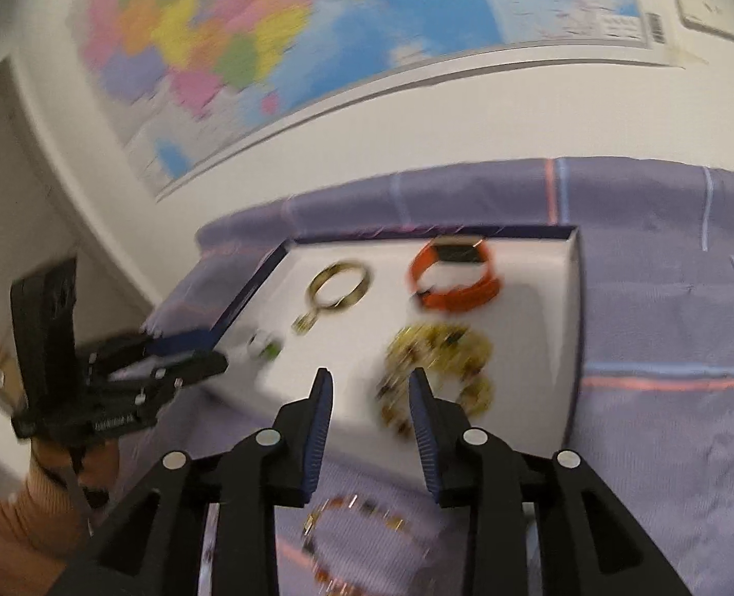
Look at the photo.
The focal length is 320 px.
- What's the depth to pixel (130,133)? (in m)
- Approximately 0.479m.
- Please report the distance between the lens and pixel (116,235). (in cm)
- Approximately 103.1cm.
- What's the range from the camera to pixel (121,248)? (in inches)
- Approximately 44.1in.
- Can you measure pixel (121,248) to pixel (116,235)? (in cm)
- Approximately 11.3cm.
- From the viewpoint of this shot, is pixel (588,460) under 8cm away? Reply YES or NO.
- NO.
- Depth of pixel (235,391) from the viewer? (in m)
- Approximately 0.252m.
